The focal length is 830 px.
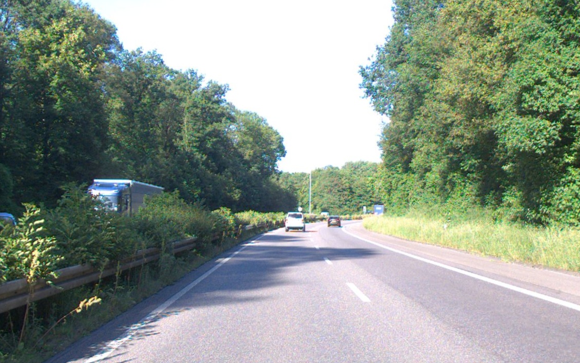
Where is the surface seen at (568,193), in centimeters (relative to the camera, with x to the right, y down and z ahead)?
(1154, 49, 3435)

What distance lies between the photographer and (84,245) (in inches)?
502

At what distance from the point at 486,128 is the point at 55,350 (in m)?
33.0

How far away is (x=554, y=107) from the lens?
101 ft

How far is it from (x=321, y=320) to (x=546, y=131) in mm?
21269

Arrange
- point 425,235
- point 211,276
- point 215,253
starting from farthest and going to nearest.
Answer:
point 425,235
point 215,253
point 211,276

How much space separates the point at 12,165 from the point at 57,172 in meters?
5.30

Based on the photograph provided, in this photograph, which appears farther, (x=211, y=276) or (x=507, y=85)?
(x=507, y=85)

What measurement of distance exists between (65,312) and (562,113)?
24.7 meters

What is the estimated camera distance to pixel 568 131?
34545 millimetres

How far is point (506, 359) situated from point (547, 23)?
25965mm

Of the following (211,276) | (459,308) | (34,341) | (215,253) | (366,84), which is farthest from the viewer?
(366,84)

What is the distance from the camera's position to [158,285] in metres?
17.0

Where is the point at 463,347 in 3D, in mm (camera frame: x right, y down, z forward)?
(2049, 1869, 9776)

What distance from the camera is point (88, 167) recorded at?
73.4m

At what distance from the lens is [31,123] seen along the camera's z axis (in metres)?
73.8

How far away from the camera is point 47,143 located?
72.6m

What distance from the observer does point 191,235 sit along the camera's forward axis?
2735cm

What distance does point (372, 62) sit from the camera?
3059 inches

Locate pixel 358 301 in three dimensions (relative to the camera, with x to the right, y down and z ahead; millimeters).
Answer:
(1251, 2067, 15097)

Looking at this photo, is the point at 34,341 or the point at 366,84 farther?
the point at 366,84

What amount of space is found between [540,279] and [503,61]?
17.8 metres
